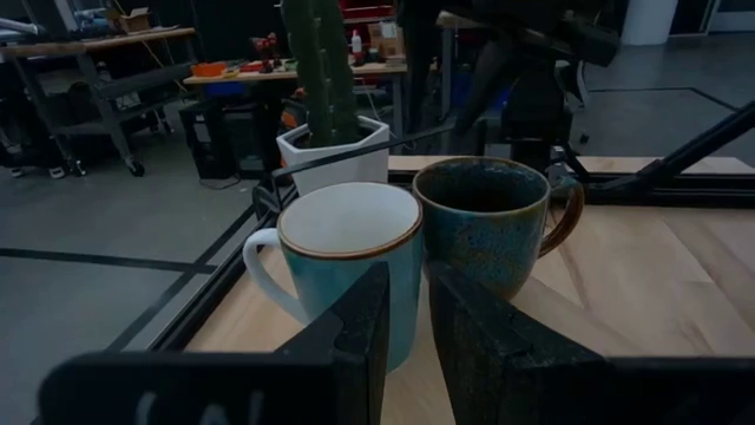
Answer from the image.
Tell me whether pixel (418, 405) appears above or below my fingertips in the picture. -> below
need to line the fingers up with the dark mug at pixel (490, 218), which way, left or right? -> right
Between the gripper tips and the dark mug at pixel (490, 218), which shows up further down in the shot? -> the gripper tips
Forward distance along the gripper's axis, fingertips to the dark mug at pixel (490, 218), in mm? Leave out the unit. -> 141
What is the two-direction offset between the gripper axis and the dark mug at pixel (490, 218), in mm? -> right 62 / down 33
